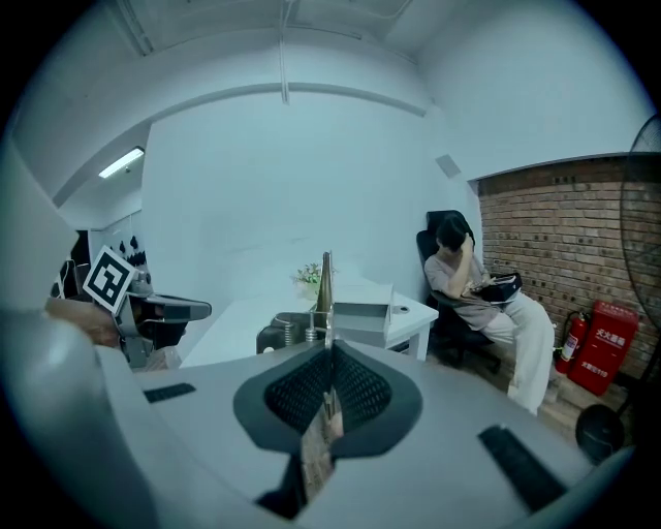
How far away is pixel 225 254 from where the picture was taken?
31.09 inches

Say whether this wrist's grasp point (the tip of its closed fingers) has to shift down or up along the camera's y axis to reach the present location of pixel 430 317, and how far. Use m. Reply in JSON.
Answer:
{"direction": "down", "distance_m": 0.119}

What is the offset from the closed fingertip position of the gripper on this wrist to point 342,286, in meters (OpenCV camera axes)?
(0.047, 0.035, 0.516)

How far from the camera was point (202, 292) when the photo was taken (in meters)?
0.770

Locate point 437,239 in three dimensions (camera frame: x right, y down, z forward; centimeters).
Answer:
(70.2, -17.2, 92.2)

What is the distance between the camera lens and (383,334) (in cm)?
32.7

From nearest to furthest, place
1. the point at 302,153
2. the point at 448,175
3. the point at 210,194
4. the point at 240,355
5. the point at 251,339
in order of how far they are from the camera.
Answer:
the point at 240,355
the point at 251,339
the point at 210,194
the point at 302,153
the point at 448,175

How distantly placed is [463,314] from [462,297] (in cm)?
11.0

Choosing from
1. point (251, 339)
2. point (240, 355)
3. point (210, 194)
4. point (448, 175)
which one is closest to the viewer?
point (240, 355)

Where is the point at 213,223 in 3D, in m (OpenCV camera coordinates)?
(-0.681, -0.235, 0.750)

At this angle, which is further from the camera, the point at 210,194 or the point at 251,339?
the point at 210,194

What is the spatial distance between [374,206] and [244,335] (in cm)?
102.0

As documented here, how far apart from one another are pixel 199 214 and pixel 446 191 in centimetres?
193.8

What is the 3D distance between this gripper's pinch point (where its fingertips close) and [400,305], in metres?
0.521

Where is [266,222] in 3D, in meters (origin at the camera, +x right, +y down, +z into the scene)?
(-0.373, -0.241, 0.836)

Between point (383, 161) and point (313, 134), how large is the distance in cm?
52.7

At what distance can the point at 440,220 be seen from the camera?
1.079m

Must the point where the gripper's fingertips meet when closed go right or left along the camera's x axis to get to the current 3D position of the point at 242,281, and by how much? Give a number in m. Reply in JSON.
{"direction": "left", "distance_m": 0.517}

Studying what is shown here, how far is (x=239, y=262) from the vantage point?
2.678 ft

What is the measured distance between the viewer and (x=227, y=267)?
80.0 cm

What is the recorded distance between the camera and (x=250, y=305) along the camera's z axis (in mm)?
734

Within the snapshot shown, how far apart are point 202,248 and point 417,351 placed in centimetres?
116.9

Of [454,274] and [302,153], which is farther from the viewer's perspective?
[302,153]

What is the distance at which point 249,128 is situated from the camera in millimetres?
726

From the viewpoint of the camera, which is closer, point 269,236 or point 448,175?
point 269,236

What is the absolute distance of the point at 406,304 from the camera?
549mm

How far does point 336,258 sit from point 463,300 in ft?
2.776
